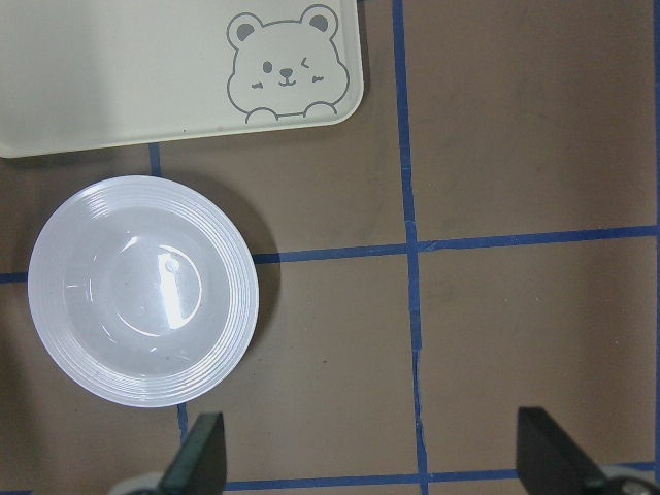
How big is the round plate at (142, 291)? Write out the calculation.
Real size ~ 22.2 cm
Opposite edges: (142, 176), (142, 406)
Apparent size = 406 - 176 = 230 px
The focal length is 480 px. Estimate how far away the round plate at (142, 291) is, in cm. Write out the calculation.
Distance = focal length * real size / apparent size = 480 * 22.2 / 230 = 46.3 cm
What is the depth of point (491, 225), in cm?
46.1
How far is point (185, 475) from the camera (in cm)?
11.2
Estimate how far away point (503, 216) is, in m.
0.46
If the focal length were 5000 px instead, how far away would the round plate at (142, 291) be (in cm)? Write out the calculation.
Distance = focal length * real size / apparent size = 5000 * 22.2 / 230 = 482.6 cm
